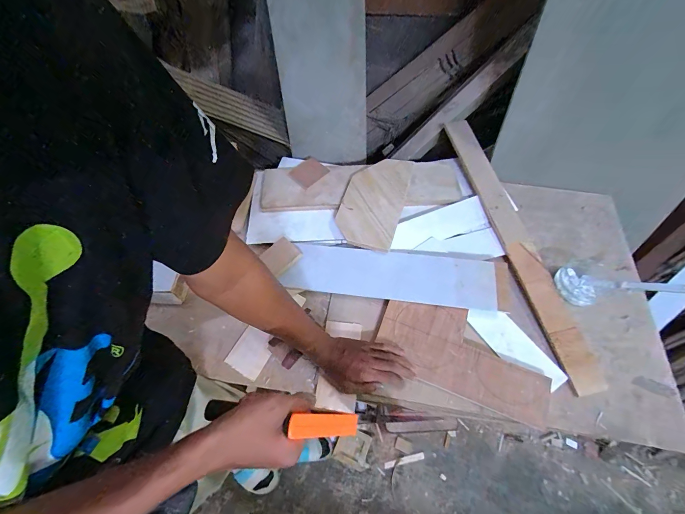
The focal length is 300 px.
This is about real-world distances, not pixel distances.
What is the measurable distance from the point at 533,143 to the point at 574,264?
521 mm

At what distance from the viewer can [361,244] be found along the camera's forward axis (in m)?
0.66

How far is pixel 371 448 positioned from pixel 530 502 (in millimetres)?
558

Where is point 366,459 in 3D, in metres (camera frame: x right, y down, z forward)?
(0.091, 0.769, 1.161)

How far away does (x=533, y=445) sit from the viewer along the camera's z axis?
1136 mm

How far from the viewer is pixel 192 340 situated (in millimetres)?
603

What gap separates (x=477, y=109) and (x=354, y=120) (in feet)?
1.15

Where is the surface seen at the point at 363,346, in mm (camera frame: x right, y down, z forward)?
(37, 162, 553)

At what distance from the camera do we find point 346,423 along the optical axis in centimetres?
36.6

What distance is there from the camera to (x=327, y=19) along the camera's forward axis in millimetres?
726

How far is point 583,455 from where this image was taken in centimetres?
110.0

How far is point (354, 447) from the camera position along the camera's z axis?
45.79 inches

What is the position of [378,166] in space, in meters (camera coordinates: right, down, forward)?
(0.088, -0.223, 0.749)

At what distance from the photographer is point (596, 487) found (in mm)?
1051

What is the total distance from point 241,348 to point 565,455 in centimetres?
125.8

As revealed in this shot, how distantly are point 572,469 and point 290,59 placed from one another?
162.7 centimetres

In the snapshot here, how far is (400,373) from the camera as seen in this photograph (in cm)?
52.2

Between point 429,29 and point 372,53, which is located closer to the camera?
point 429,29

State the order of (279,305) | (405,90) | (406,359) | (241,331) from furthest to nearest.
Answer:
1. (405,90)
2. (241,331)
3. (406,359)
4. (279,305)

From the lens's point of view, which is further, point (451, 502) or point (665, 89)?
point (451, 502)

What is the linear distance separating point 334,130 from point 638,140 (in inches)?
31.12

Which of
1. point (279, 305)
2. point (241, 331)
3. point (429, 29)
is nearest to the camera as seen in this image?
point (279, 305)

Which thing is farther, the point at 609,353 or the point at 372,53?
the point at 372,53
